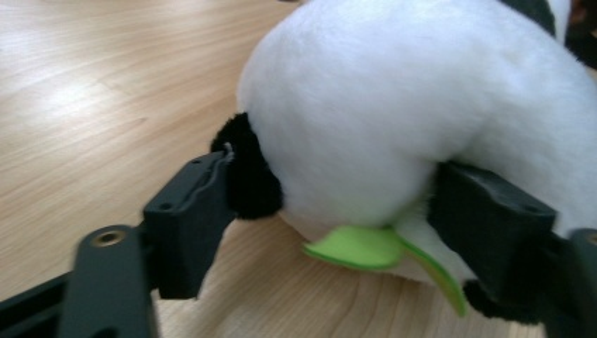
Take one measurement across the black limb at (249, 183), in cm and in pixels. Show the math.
Physical size ≈ 3.2 cm
Edges: (222, 127), (264, 215)
Size in the image = sqrt((264 - 222)^2 + (215 - 127)^2) = 98 px
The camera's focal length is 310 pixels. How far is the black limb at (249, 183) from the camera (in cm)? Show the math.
Depth = focal length * physical size / size in the image = 310 * 3.2 / 98 = 10.1 cm
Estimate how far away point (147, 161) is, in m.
0.164
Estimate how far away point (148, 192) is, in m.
0.152
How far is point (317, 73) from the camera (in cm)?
9.3
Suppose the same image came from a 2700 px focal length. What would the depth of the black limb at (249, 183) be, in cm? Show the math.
Depth = focal length * physical size / size in the image = 2700 * 3.2 / 98 = 88.2 cm
